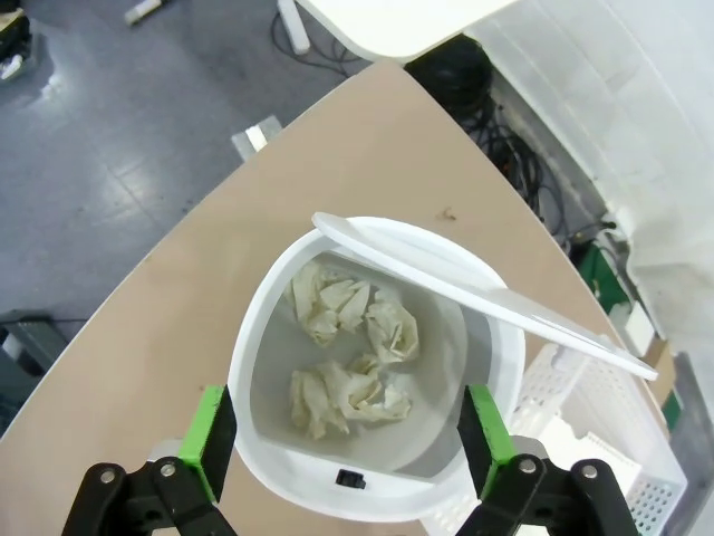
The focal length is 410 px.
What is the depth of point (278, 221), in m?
0.297
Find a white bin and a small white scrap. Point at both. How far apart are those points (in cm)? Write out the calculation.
White bin: pixel (474, 332), depth ≈ 22.0 cm
Small white scrap: pixel (393, 334), depth ≈ 28.4 cm
Offset in the image plane ≈ 4.2 cm
Depth offset = 28.4 - 22.0 = 6.4 cm
Straight-line distance = sqrt(offset in the image plane^2 + depth offset^2) = sqrt(4.2^2 + 6.4^2) = 7.7 cm
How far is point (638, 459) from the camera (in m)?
0.356
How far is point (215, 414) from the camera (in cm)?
11.5
